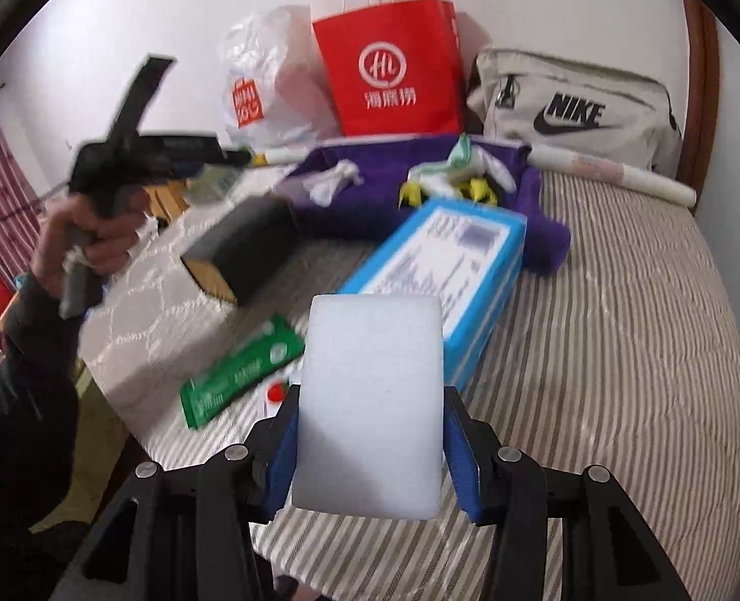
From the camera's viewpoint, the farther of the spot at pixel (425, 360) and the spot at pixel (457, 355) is the spot at pixel (457, 355).
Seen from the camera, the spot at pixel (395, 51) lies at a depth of 398 mm.
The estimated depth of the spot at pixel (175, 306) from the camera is 340 mm.
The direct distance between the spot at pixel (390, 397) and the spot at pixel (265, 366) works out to 172 mm.
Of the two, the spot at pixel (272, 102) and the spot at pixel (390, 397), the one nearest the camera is the spot at pixel (390, 397).
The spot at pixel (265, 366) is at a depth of 246 mm.
